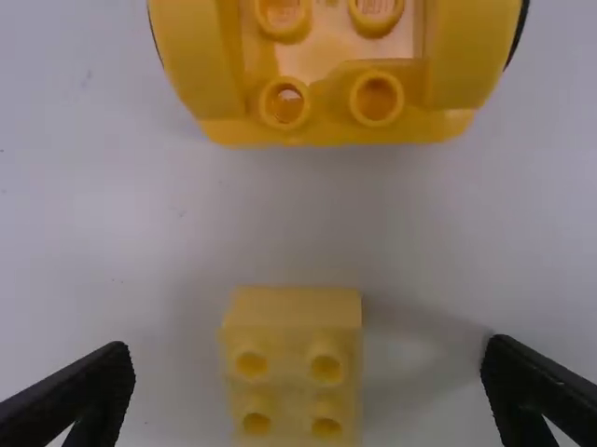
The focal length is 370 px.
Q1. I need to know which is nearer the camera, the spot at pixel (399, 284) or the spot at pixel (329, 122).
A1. The spot at pixel (329, 122).

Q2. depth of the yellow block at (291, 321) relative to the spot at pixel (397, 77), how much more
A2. Something like 2.1 cm.

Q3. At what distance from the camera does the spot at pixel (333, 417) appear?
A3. Close to 8.3 cm.

